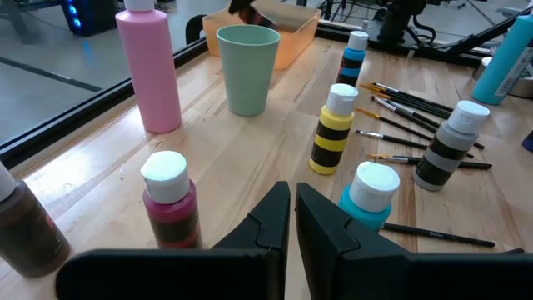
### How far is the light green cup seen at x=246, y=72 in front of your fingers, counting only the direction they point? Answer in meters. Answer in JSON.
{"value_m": 0.261}

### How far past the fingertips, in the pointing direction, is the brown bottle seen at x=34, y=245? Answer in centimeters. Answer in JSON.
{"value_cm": 5.8}

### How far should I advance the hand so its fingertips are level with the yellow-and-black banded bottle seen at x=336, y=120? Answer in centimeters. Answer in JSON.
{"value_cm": 16.8}

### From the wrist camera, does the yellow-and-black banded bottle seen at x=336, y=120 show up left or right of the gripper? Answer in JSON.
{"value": "right"}

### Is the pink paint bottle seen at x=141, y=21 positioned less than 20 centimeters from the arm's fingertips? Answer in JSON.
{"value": false}

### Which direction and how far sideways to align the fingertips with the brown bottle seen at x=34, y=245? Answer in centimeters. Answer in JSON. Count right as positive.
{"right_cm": -17.6}

